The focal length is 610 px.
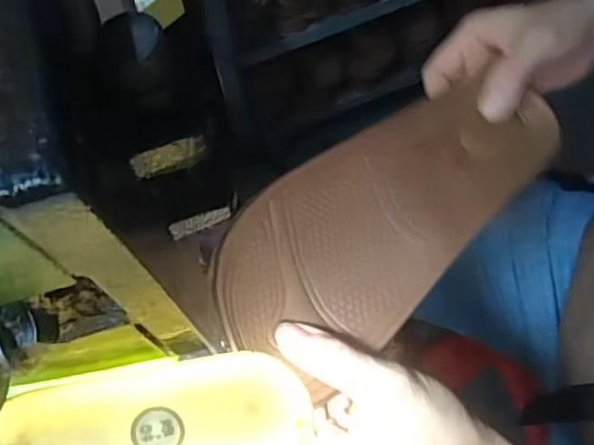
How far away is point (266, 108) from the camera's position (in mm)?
1153

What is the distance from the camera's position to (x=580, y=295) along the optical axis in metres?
0.49

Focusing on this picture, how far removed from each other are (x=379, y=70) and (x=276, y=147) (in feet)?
0.84

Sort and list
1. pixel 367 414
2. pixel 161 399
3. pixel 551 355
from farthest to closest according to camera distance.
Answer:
pixel 551 355
pixel 367 414
pixel 161 399

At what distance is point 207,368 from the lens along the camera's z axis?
15.0 cm

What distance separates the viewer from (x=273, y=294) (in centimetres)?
29.7

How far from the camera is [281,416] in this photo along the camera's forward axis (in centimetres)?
14.9

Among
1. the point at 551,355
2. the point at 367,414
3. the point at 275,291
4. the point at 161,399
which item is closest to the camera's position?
the point at 161,399

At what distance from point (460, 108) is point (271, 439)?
0.28 m

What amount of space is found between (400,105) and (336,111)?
0.15 meters

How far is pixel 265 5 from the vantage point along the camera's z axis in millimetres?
919

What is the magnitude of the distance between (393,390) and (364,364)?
1.7 cm

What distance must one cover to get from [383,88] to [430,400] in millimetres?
1080

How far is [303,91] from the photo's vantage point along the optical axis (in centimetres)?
116.0

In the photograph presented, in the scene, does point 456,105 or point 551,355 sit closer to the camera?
point 456,105

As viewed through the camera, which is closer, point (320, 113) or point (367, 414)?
point (367, 414)

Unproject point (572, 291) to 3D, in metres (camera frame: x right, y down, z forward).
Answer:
(0.230, 0.057, 0.507)

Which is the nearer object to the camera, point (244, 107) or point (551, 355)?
point (551, 355)

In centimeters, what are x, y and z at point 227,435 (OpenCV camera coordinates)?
(-1.6, 4.9, 14.1)

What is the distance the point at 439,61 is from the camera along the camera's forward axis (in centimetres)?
40.4

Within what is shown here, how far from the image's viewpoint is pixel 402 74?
1264 mm

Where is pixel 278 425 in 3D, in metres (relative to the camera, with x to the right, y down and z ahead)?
(-0.004, 0.049, 0.147)

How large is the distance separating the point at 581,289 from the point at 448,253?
23.4 cm
